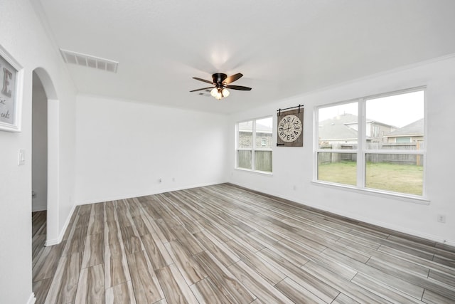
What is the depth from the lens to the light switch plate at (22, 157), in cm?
131.4
